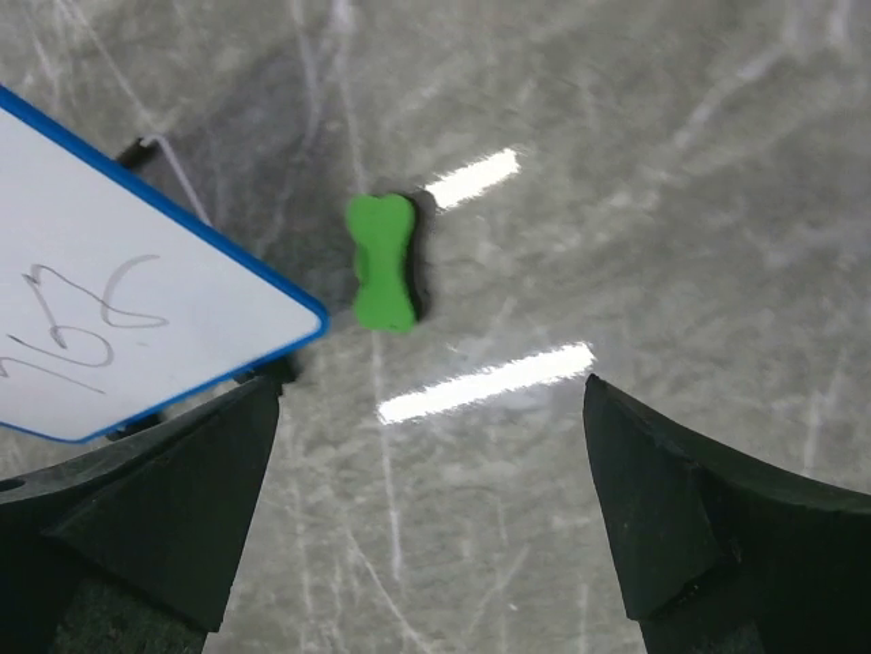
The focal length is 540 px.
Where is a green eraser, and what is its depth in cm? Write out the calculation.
Pixel: (379, 221)
Edge pixels: (380, 198), (381, 330)
Size in the image = √((381 − 380)² + (330 − 198)²) = 132 px
True size ≈ 7.1 cm
Depth = focal length × true size / size in the image = 540 × 7.1 / 132 = 29.0 cm
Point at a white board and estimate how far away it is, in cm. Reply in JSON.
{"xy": [134, 307], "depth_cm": 28.4}
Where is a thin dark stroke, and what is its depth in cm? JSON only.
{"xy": [4, 374], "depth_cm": 34.1}
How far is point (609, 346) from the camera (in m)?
0.274
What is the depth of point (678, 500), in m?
0.087
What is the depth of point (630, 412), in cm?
11.5
